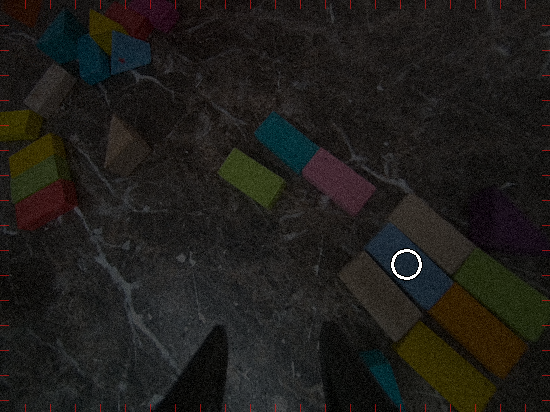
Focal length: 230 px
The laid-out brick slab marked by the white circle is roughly 0.031 metres across.
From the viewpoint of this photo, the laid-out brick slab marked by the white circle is 0.183 metres away.
